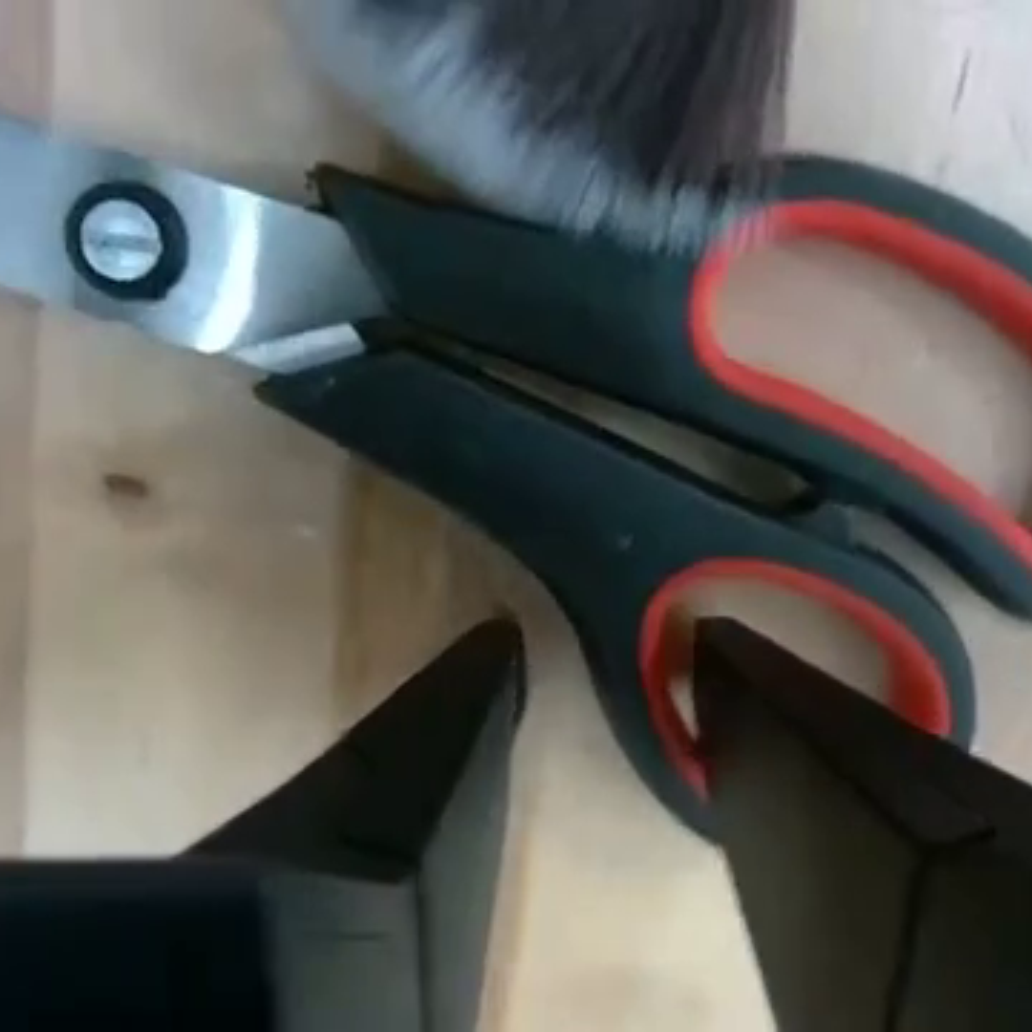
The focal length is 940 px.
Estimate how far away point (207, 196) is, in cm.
7.8
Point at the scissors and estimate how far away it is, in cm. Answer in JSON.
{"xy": [319, 290], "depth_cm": 8.1}
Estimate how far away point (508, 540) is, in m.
0.088
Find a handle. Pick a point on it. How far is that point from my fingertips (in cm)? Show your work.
Where the fingertips would meet: pixel (620, 669), depth ~ 10.9 cm
Handle: pixel (586, 311), depth ~ 8.2 cm
Forward = object depth - fingertip depth = 8.2 - 10.9 = -2.7 cm
Right of the fingertips ~ -0.6 cm
Down from the fingertips ~ -3.6 cm
Straight-line distance = sqrt(forward**2 + right**2 + down**2) = sqrt((-2.7)**2 + (-0.6)**2 + (-3.6)**2) = 4.5 cm
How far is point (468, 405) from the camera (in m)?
0.084
